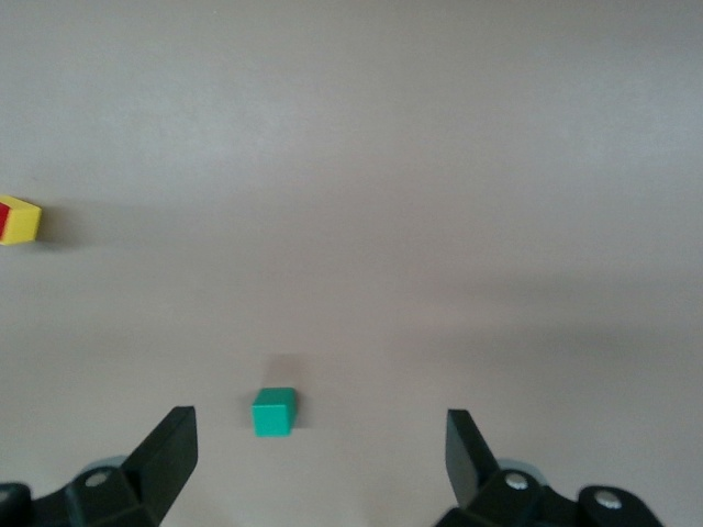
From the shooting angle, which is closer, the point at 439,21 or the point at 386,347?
the point at 439,21

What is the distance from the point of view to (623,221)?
1.811ft

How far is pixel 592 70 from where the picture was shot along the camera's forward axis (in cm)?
51.8

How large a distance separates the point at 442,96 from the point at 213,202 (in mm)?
330

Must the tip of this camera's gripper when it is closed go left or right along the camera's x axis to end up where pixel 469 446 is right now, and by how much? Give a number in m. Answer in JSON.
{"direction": "right", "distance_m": 0.044}

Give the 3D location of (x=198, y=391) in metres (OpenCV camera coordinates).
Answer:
(-0.234, 0.189, 0.634)

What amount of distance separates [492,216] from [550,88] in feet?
0.564

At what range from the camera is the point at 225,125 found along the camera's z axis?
55.4 cm

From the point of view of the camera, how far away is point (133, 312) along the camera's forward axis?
24.16 inches

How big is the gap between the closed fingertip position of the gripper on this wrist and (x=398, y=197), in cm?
42.9

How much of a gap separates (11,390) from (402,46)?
76.0cm

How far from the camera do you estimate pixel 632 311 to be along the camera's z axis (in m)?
0.575

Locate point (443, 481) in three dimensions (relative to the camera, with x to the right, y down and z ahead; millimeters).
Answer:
(135, 330, 643)

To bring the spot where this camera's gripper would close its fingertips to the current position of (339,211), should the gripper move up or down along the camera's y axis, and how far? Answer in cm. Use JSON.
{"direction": "up", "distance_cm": 13.2}

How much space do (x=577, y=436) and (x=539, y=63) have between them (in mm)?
519

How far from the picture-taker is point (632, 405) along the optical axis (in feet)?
1.977

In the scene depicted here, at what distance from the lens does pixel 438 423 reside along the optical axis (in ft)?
2.048

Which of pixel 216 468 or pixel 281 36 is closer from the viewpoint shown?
pixel 281 36

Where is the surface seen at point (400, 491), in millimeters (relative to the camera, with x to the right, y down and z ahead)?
(71, 349, 651)

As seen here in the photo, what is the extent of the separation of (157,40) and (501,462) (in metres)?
0.756

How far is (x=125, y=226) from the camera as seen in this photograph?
58.8 centimetres

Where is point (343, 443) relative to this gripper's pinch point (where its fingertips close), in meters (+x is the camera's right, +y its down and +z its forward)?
(-0.006, 0.209, 0.475)

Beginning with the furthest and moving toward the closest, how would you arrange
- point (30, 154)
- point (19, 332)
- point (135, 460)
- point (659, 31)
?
point (19, 332), point (30, 154), point (659, 31), point (135, 460)

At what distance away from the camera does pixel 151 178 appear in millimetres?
573

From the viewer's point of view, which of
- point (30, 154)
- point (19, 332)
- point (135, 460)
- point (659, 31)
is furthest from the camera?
point (19, 332)

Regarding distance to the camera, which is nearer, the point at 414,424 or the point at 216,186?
the point at 216,186

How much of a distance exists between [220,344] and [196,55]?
39.1 cm
